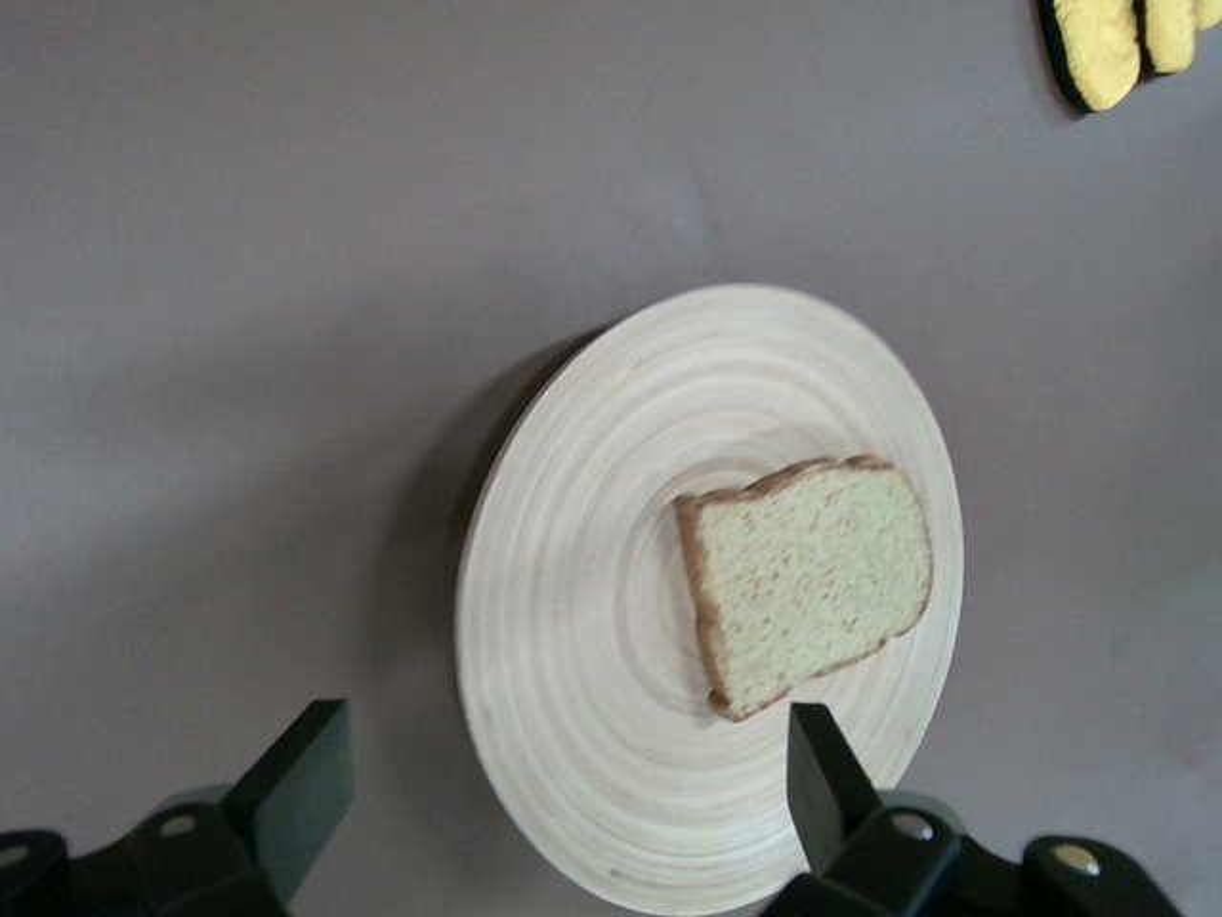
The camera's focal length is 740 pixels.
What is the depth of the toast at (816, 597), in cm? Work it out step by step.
Physical size: about 11.1 cm
Endpoints: (781, 470), (836, 670)
Size in the image = sqrt((836 - 781)^2 + (670 - 470)^2) = 207 px
Depth = focal length * physical size / size in the image = 740 * 11.1 / 207 = 39.7 cm
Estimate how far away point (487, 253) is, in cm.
32.5
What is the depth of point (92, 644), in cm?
26.0
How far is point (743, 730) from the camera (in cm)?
38.7
